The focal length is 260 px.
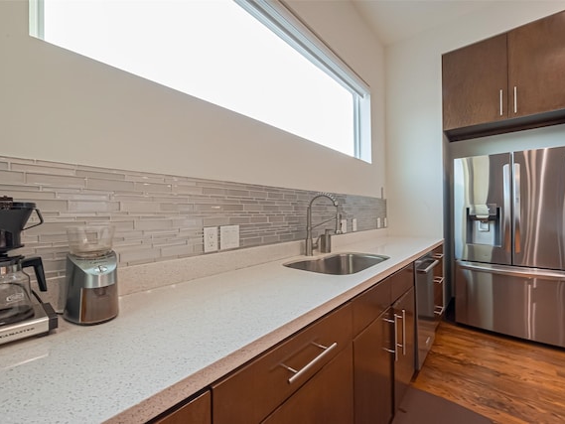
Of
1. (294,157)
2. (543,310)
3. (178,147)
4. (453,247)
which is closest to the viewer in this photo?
(178,147)

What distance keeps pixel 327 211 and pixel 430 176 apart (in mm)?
1454

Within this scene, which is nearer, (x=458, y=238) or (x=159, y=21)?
(x=159, y=21)

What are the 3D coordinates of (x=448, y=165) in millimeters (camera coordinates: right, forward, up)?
(1770, 2751, 497)

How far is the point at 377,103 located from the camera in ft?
9.14

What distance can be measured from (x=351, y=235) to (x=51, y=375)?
1.98 meters

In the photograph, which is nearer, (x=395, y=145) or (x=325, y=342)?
(x=325, y=342)

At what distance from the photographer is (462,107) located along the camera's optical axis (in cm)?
243

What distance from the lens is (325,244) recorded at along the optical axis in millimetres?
1700

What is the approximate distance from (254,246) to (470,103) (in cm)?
246

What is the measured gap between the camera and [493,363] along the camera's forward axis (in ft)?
5.98

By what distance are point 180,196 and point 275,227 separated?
59 cm

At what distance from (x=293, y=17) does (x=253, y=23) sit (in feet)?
0.91

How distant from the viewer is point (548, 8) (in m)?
2.07

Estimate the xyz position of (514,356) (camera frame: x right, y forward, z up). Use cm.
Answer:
(172, 190, -107)

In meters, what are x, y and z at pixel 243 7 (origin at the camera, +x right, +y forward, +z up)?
(-0.21, 1.42, 1.12)

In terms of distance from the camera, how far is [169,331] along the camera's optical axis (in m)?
0.59

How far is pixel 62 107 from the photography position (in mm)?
740

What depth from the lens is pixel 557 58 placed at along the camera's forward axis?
201cm

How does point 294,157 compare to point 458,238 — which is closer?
point 294,157

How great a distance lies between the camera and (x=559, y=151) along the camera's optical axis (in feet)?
6.30

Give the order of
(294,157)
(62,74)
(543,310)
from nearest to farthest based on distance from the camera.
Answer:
(62,74) < (294,157) < (543,310)

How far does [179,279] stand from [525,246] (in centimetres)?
258
